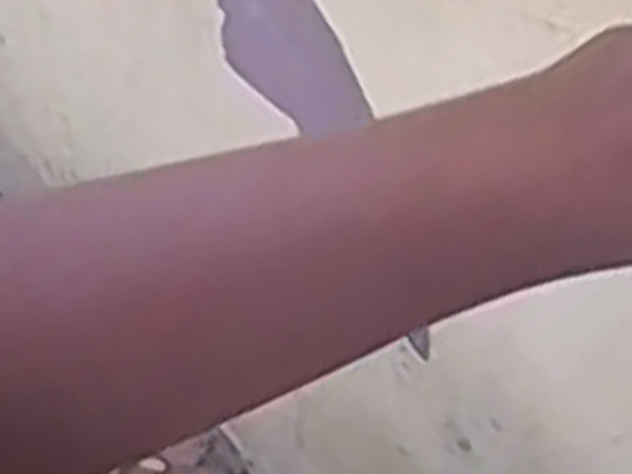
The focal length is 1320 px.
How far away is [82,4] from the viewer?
29.40 inches

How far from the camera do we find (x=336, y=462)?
2.413ft

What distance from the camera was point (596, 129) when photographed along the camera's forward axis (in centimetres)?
27.0

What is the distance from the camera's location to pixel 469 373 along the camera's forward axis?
56.2cm

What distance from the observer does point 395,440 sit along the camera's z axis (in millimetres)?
651

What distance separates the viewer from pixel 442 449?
61.2 cm
